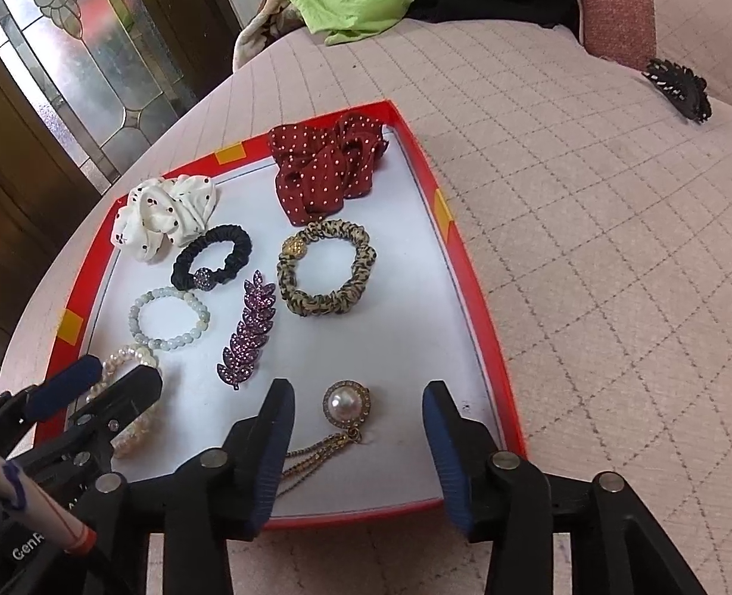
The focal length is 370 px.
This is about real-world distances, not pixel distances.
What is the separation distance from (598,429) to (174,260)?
270mm

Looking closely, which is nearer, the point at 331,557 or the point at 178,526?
the point at 178,526

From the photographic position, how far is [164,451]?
0.15 m

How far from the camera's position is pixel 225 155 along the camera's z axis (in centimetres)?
26.9

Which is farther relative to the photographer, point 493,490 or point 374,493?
point 374,493

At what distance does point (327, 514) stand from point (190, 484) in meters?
0.08

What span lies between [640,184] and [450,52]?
0.27 metres

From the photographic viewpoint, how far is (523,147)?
23.2 cm

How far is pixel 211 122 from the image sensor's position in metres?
0.39

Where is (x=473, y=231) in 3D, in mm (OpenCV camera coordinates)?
(60, -37, 198)

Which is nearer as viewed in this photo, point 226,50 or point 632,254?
point 632,254

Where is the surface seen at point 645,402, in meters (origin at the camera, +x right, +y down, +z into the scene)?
(0.126, 0.047, 0.124)

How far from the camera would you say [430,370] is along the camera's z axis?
0.15 metres

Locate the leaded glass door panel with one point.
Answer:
(60, 44)

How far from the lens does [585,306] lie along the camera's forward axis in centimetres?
15.8

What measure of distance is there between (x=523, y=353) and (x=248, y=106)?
0.41 m

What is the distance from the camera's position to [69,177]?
0.56m

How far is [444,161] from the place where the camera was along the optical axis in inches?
9.42
